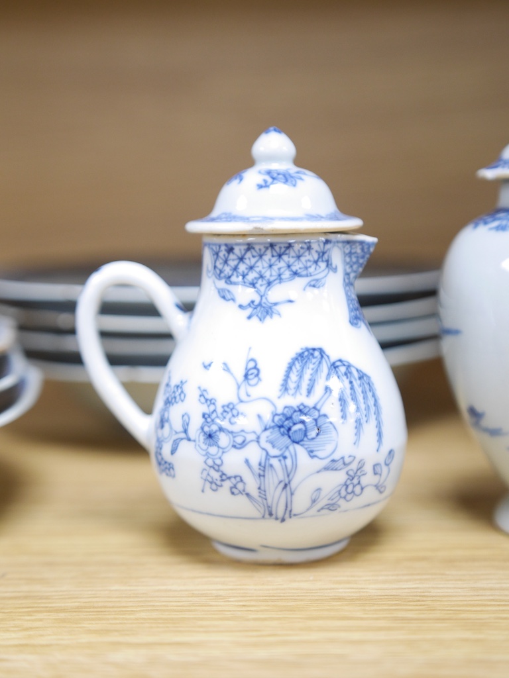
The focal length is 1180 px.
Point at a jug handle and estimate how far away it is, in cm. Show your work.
Pixel: (96, 346)
Opposite edges: (124, 261), (132, 434)
Size in the image = √((132 − 124)² + (434 − 261)²) = 173 px
True size ≈ 5.7 cm
Distance from the camera = focal length × true size / size in the image = 1180 × 5.7 / 173 = 38.9 cm
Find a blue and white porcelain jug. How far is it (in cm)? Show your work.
Pixel: (267, 371)
Opposite edges: (254, 144), (281, 561)
Size in the image = √((281 − 254)² + (561 − 144)²) = 418 px
True size ≈ 12.7 cm
Distance from the camera = focal length × true size / size in the image = 1180 × 12.7 / 418 = 35.9 cm
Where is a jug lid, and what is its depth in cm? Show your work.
Pixel: (274, 196)
Opposite edges: (187, 224), (359, 219)
Size in the image = √((359 − 187)² + (224 − 219)²) = 172 px
True size ≈ 5.2 cm
Distance from the camera = focal length × true size / size in the image = 1180 × 5.2 / 172 = 35.7 cm
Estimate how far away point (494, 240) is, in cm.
37.5
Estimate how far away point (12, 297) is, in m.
0.490
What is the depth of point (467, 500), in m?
0.422
